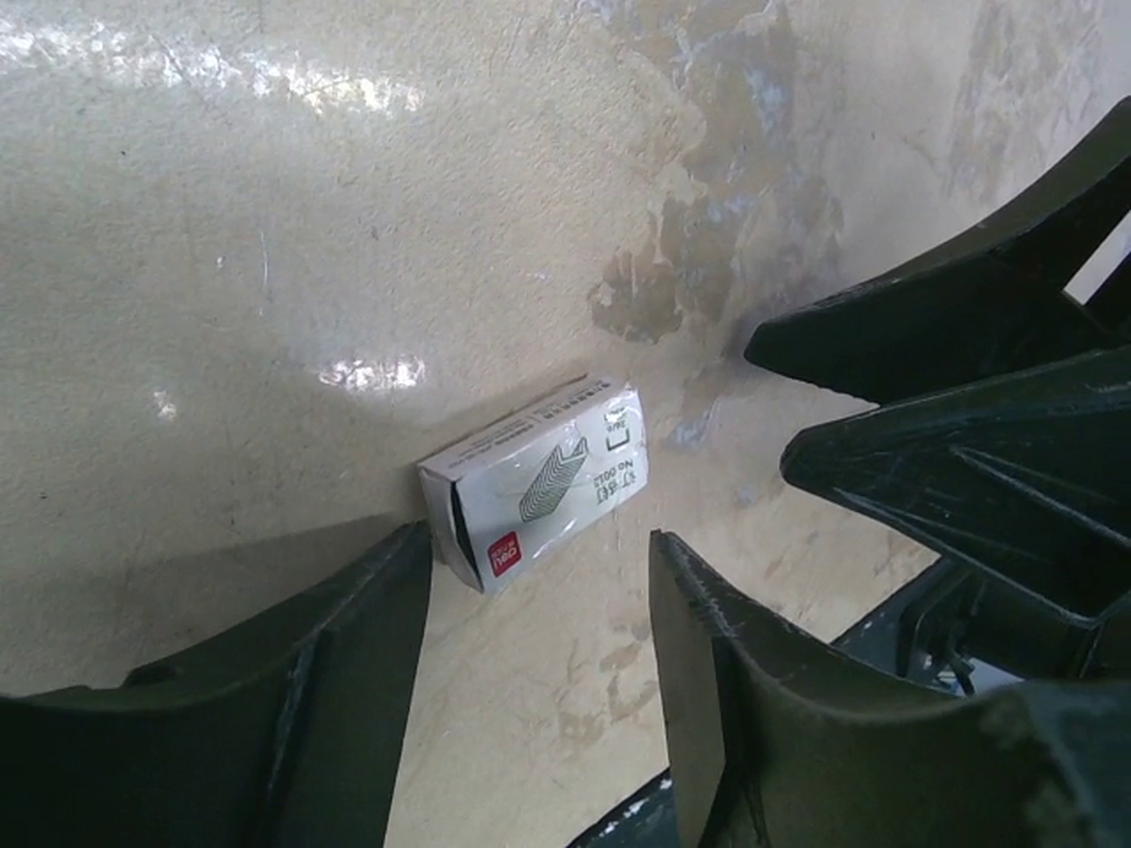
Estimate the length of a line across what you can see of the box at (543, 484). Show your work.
Real size: about 3.3 cm
Edges: (509, 418), (571, 537)
Size in the image = sqrt((571 - 509)^2 + (537 - 418)^2) = 134 px
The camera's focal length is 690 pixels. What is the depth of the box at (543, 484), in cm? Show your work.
Depth = focal length * real size / size in the image = 690 * 3.3 / 134 = 17.0 cm
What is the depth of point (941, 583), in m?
0.427
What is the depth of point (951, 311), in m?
0.196
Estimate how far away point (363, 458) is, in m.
0.144
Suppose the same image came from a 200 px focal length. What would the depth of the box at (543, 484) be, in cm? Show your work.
Depth = focal length * real size / size in the image = 200 * 3.3 / 134 = 4.9 cm
